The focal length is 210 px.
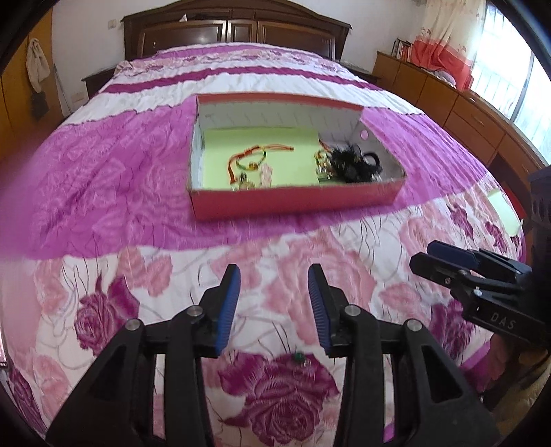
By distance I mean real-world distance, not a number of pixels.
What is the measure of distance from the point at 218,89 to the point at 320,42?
1.649 m

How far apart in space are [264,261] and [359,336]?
0.142 metres

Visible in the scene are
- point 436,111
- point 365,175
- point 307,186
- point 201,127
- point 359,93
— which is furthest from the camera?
point 436,111

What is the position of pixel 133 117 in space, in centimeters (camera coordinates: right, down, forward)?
(-31.6, -23.3, 36.4)

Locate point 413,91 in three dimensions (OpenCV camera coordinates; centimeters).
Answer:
(130.4, -118.6, 135.9)

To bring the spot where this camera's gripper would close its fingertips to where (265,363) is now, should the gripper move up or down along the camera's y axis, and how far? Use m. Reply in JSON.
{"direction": "down", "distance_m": 0.079}

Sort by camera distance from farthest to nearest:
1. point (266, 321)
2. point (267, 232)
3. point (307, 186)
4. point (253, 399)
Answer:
point (267, 232) > point (307, 186) > point (266, 321) > point (253, 399)

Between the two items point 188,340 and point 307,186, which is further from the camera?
point 307,186

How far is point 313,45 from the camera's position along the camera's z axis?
1381 mm

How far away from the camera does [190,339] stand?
0.061 meters

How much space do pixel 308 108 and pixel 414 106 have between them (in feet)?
6.147

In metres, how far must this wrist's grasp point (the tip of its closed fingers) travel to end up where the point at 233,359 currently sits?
0.081

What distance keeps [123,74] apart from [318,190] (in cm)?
127.5

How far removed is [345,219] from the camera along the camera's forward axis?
24.5 centimetres

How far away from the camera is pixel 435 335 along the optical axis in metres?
0.151

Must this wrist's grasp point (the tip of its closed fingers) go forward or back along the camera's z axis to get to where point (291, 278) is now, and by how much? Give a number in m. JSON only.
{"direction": "forward", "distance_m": 0.060}

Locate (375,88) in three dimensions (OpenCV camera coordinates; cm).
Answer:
(57.5, -73.3, 91.0)

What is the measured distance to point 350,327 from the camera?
6.9 centimetres

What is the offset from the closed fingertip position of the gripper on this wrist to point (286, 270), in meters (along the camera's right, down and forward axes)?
(0.014, 0.014, 0.065)

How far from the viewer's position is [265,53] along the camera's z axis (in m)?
0.999

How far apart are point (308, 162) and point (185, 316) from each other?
0.916ft

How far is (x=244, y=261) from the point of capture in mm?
195

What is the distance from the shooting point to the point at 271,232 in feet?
0.725

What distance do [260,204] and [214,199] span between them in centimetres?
4.7

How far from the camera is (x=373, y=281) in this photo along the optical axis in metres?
0.199

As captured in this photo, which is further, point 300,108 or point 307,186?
point 300,108

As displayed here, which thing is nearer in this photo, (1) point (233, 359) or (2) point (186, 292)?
(1) point (233, 359)
